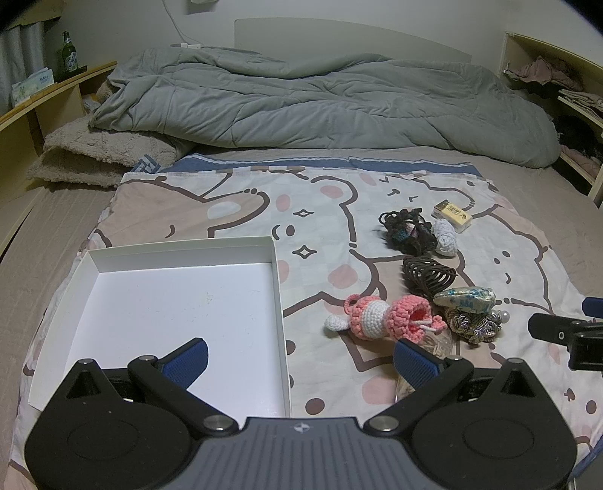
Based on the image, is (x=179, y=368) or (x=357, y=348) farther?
(x=357, y=348)

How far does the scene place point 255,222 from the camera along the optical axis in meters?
0.484

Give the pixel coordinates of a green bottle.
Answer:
[70, 53]

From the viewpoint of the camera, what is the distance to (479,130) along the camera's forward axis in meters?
0.753

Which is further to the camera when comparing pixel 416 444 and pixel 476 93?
pixel 476 93

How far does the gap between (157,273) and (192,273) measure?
0.060 m

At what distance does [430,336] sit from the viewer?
0.292 m

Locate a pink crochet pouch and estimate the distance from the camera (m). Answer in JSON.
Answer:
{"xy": [381, 315], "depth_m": 0.301}

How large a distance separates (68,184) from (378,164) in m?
0.876

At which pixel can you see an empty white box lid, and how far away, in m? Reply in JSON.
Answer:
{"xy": [177, 305], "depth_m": 0.358}

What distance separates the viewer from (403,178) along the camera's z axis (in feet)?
1.985

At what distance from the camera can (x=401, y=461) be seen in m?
0.047

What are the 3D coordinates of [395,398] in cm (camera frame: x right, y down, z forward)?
(10.6, 13.8, 28.2)

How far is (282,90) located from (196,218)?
22.28 inches

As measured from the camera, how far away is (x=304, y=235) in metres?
0.462

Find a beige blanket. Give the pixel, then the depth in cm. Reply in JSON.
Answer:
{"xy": [98, 158], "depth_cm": 52.9}

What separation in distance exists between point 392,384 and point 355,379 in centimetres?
4.5

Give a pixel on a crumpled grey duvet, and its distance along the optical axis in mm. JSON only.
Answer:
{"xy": [320, 102], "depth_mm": 728}

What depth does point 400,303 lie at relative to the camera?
272 millimetres

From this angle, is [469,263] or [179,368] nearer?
[179,368]

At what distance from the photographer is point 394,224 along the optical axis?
0.444 m

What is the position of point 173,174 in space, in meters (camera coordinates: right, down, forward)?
(-0.279, -0.220, 0.544)
